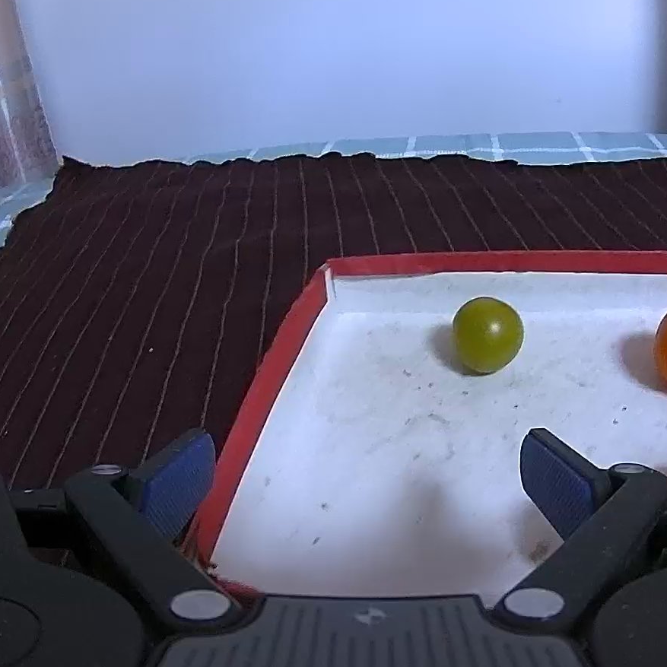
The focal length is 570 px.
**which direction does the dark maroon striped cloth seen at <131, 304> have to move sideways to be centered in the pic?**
Right.

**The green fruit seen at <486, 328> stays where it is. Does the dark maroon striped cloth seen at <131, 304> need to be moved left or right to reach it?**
Right.

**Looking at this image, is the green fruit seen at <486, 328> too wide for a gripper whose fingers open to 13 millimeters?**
Yes.

